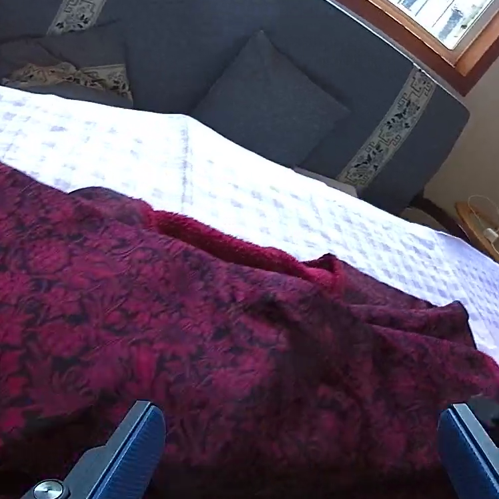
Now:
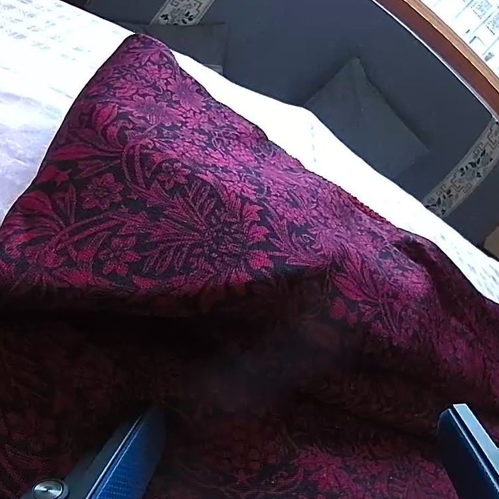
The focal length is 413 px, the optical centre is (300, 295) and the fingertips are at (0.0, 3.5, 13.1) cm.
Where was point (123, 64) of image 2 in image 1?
out of view
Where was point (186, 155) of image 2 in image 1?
out of view
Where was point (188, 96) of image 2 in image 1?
out of view
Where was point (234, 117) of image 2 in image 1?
[55, 200]
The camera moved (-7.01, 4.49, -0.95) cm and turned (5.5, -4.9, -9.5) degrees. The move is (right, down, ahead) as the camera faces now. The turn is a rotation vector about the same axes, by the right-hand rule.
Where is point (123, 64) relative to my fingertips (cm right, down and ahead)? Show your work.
Same point in image 1: out of view, so can't triangulate
Depth by eye ≈ 16.3 cm
Right of the camera ≈ -8.6 cm
Down from the camera ≈ -11.2 cm
From the fingertips = (right, down, depth) − fingertips = (-8.6, -11.2, 16.3) − (0.0, 3.5, 13.1) = (-8.6, -14.7, 3.2) cm
If I closed now, would that point be between the fingertips? no
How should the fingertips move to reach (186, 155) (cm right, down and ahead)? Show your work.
Same point in image 1: out of view, so can't triangulate
Depth by eye ≈ 13.7 cm
Right of the camera ≈ -4.0 cm
Down from the camera ≈ -5.0 cm
From the fingertips = (right, down, depth) − fingertips = (-4.0, -5.0, 13.7) − (0.0, 3.5, 13.1) = (-4.0, -8.5, 0.6) cm
If I closed now, would that point be between the fingertips? no
